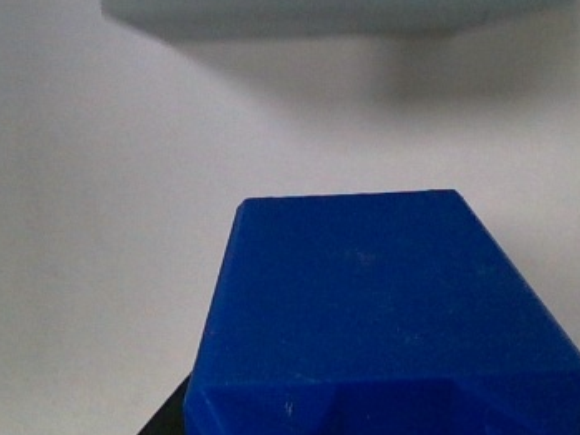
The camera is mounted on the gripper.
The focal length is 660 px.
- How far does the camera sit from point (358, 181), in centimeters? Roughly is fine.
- Estimated at 22 centimeters.
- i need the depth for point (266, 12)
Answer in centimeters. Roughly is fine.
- Somewhere near 13 centimeters.
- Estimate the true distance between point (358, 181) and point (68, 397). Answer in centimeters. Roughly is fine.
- 12 centimeters
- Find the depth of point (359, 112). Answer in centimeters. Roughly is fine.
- Somewhere near 22 centimeters.
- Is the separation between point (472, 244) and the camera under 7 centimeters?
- no
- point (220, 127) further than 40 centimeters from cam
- no
